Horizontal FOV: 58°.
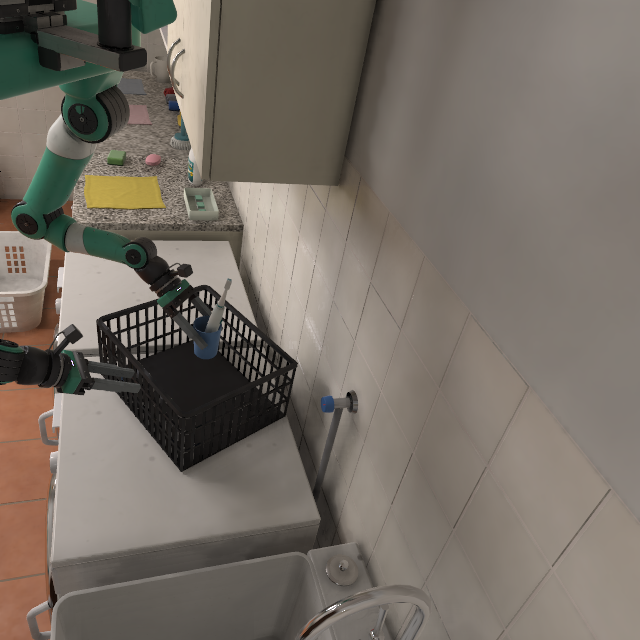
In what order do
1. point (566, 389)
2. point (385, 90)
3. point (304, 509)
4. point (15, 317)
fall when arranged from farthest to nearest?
1. point (15, 317)
2. point (304, 509)
3. point (385, 90)
4. point (566, 389)

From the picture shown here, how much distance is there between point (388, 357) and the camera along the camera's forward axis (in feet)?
3.50

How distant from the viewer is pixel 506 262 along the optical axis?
0.74 metres

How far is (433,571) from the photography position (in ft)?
3.09

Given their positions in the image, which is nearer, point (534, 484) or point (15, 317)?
point (534, 484)

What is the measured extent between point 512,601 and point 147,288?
1.45 meters

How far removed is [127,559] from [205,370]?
0.55 meters

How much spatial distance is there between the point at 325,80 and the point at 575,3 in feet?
1.92

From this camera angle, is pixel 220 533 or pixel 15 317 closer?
pixel 220 533

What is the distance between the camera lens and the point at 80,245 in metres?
1.27

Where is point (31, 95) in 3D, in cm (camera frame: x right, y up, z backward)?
(-175.0, 136.2, -348.4)

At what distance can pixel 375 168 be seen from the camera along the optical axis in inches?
43.01

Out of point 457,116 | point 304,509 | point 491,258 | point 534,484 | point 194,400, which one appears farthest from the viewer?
point 194,400

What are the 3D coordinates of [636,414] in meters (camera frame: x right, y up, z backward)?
(0.308, -0.092, -0.559)

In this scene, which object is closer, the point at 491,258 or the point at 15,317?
the point at 491,258

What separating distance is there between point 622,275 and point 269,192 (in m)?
1.40

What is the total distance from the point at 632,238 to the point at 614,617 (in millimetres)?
387

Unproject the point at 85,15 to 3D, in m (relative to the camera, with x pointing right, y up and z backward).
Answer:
(-0.395, 0.513, -0.967)

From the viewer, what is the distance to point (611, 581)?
59.4 centimetres

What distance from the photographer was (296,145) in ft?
3.88

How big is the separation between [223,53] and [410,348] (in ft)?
2.05

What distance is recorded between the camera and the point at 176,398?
4.879 feet

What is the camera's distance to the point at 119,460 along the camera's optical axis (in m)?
1.31
